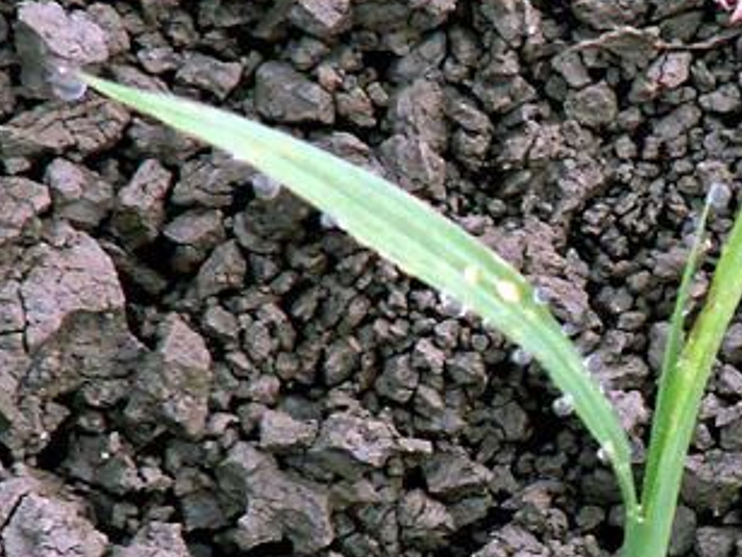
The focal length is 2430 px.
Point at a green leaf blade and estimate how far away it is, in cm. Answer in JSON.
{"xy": [405, 244], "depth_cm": 27.0}
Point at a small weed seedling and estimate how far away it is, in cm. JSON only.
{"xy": [680, 396], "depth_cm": 27.8}
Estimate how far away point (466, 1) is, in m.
0.340
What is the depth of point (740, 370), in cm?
33.3
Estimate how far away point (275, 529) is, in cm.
32.0
